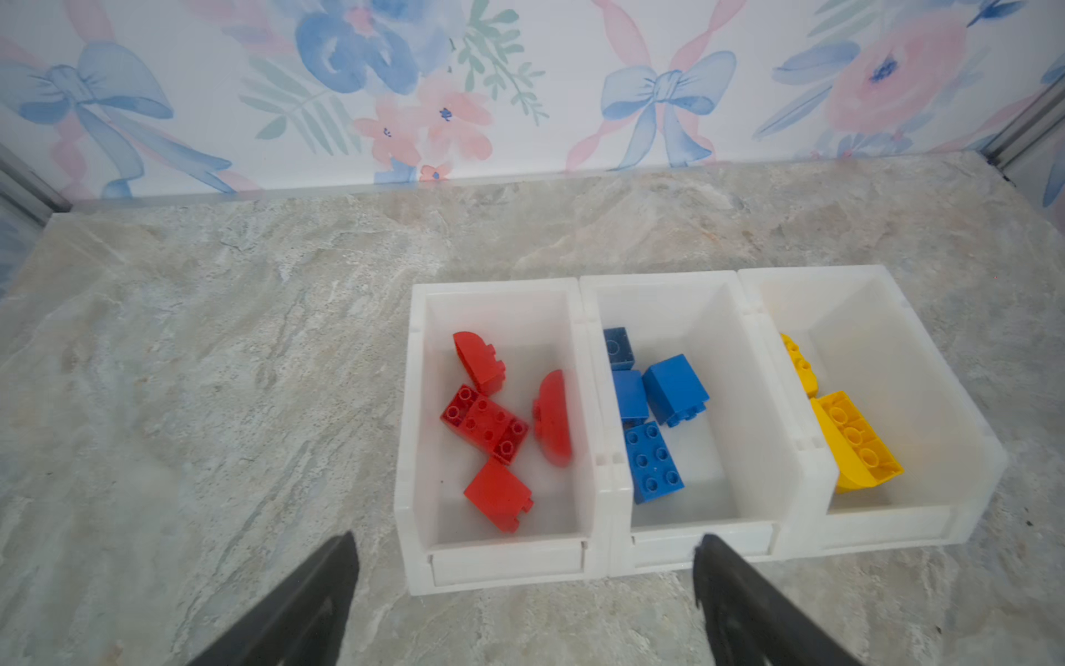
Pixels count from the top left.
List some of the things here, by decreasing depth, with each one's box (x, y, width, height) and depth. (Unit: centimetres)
white plastic bin: [394, 278, 219, 317]; 31.1 cm
blue toy block: [604, 327, 31, 43]; 31.0 cm
yellow toy block: [781, 334, 37, 64]; 30.5 cm
blue toy block: [612, 370, 37, 58]; 29.8 cm
white plastic bin: [739, 266, 267, 288]; 29.5 cm
red toy block: [453, 331, 52, 65]; 28.9 cm
blue toy block: [643, 354, 66, 73]; 28.4 cm
yellow toy block: [810, 391, 95, 103]; 27.4 cm
red toy block: [533, 370, 39, 97]; 27.1 cm
blue toy block: [625, 423, 59, 81]; 26.7 cm
red toy block: [464, 458, 70, 75]; 26.3 cm
white plastic bin: [580, 271, 255, 305]; 25.3 cm

